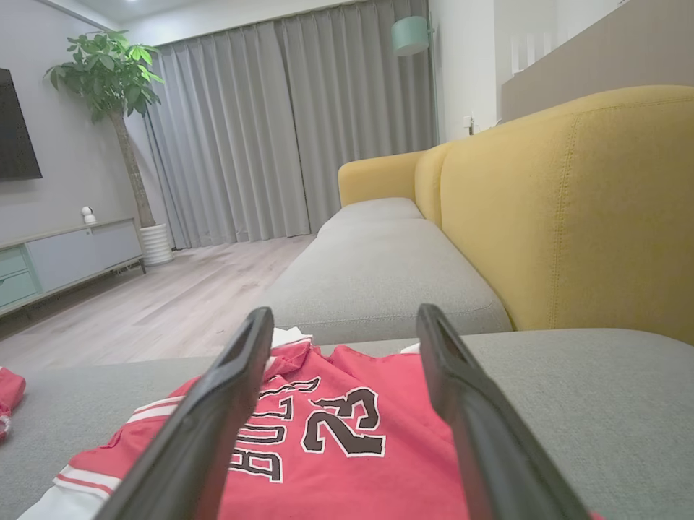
(1) In terms of distance from the camera, does pixel <107, 194> exceed pixel <337, 217>?
Solution: yes
(2) Compared with the jersey located at <340, 477>, is pixel <563, 333> closer to the camera?
Solution: no
(3) whether pixel <298, 79> is farther from the viewer than pixel <110, 316>
Solution: yes
(4) Give me the depth of pixel <61, 212>.
Solution: 2.69 m
